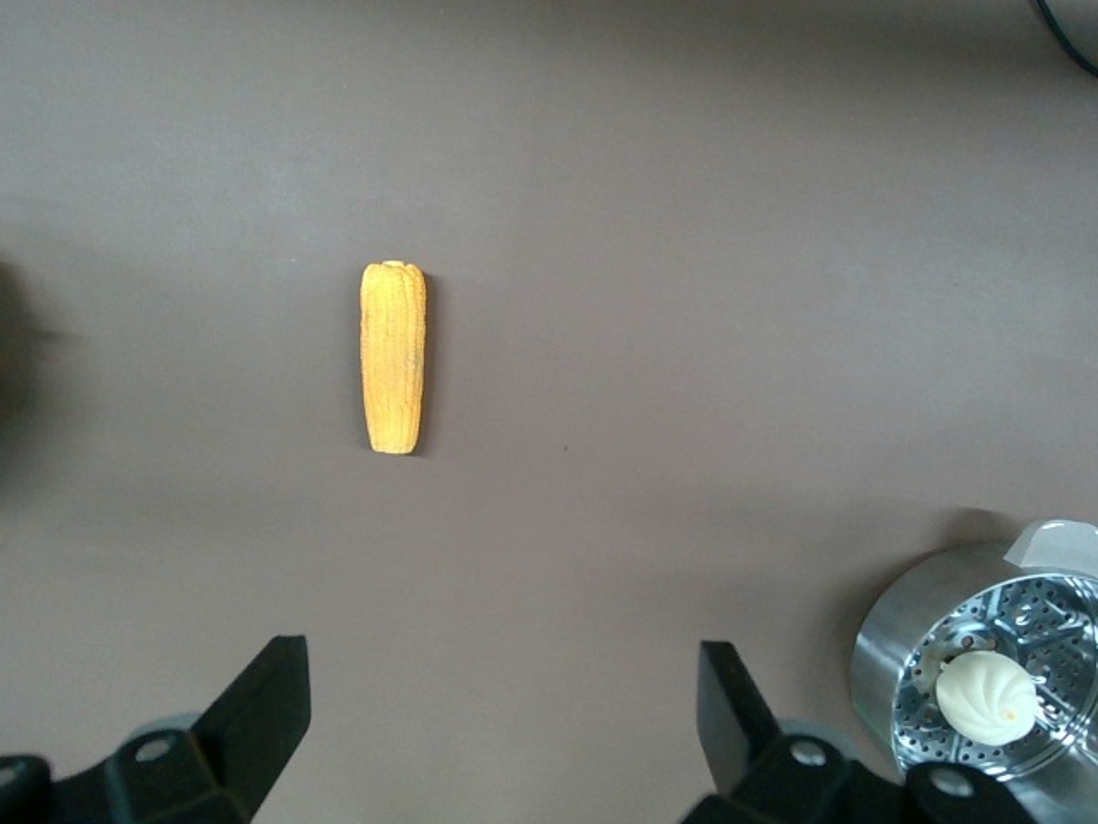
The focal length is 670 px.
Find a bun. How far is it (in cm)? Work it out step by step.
Pixel: (990, 692)
Edges: (986, 651), (986, 744)
Size in pixels = 744 - 651 = 93 px
Actual size ≈ 7.8 cm
Depth = focal length × actual size / size in pixels = 670 × 7.8 / 93 = 56.2 cm
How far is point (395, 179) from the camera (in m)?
0.55
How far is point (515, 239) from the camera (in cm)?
55.3
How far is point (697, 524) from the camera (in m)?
0.59
